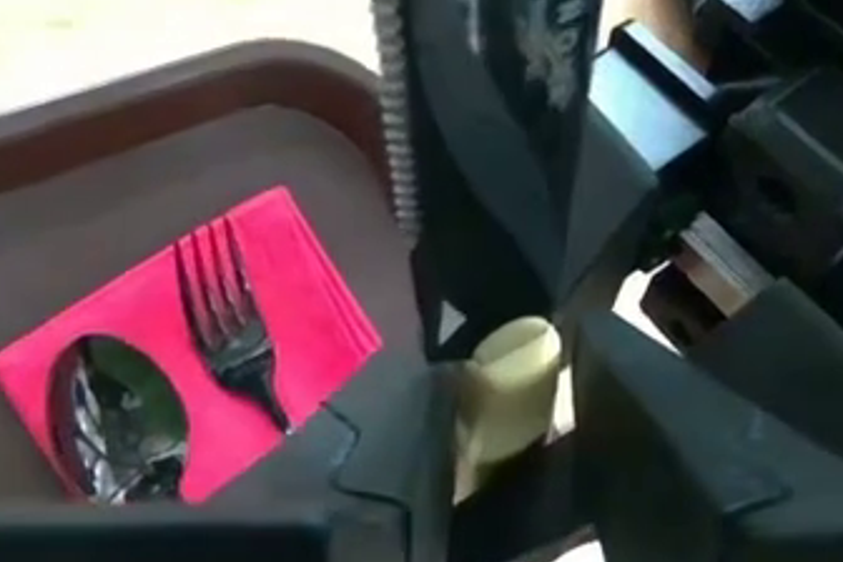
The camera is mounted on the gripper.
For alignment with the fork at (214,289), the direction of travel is left.
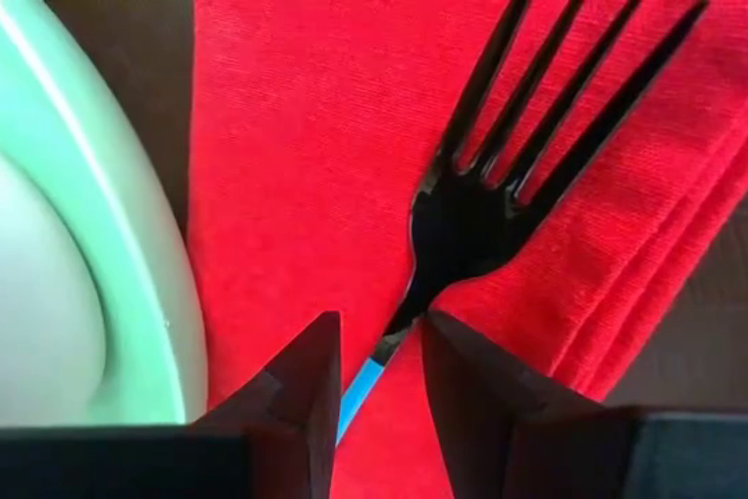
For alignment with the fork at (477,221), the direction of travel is right.
